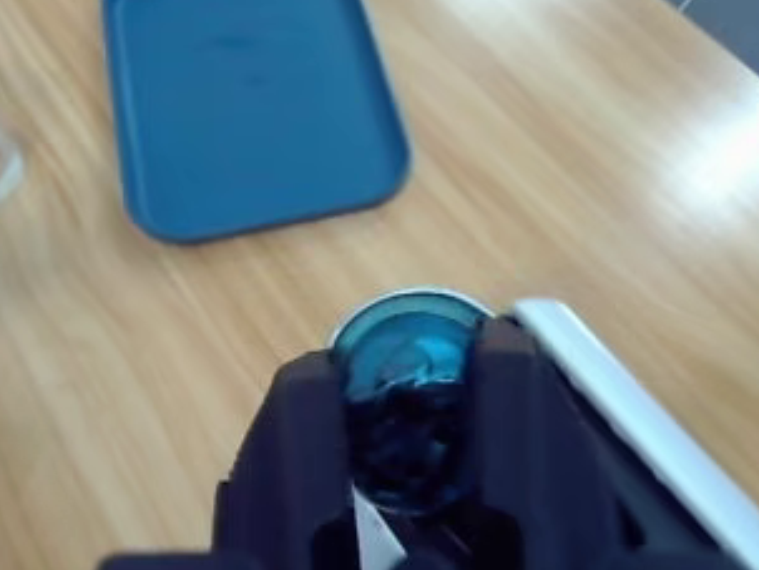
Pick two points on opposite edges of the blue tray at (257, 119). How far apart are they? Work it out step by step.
Physical size ~ 17.0 cm
Edge pixels: (117, 113), (381, 60)
Size in the image = sqrt((381 - 117)**2 + (113 - 60)**2) = 269 px
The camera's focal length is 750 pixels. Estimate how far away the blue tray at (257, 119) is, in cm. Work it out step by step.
Distance from the camera = focal length * physical size / size in the image = 750 * 17.0 / 269 = 47.4 cm
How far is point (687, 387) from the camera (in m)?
0.395
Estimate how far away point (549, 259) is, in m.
0.429
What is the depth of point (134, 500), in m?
0.366
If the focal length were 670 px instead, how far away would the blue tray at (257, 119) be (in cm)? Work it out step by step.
Distance from the camera = focal length * physical size / size in the image = 670 * 17.0 / 269 = 42.3 cm
